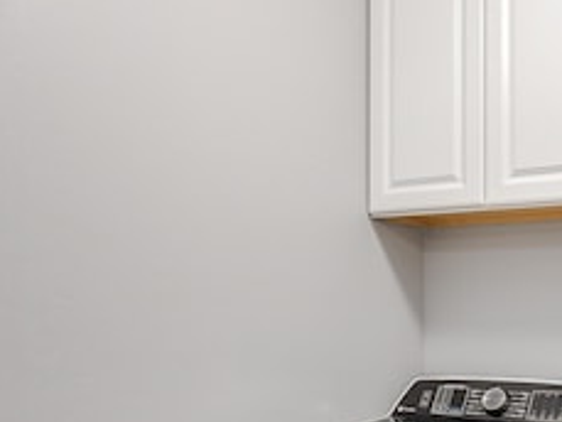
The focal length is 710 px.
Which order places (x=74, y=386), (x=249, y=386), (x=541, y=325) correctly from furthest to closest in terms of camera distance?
1. (x=541, y=325)
2. (x=249, y=386)
3. (x=74, y=386)

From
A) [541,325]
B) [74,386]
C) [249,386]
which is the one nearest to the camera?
[74,386]

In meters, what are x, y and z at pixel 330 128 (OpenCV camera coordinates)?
(0.14, -0.21, 1.96)

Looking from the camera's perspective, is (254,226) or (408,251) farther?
(408,251)

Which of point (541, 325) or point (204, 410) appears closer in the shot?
point (204, 410)

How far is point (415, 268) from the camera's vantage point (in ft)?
7.40

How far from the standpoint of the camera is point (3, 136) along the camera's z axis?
1305 mm

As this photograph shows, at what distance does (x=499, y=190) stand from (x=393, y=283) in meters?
0.50

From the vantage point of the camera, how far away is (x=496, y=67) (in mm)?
1821

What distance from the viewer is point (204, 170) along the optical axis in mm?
1626

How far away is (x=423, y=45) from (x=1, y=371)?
130 cm

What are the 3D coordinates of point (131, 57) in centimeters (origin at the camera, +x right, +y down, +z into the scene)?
(-26, -28, 151)

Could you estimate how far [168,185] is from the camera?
155 centimetres

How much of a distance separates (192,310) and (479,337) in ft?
3.22

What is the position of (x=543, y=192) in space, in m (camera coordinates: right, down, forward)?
(0.65, -0.05, 1.71)

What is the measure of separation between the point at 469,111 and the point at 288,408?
0.89 meters

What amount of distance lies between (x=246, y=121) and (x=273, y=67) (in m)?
0.17

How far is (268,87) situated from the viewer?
5.90 feet

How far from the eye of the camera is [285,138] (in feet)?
5.99

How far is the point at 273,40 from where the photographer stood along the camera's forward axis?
1825 millimetres

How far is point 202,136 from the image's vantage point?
5.35 ft

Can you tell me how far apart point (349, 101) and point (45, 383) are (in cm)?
110
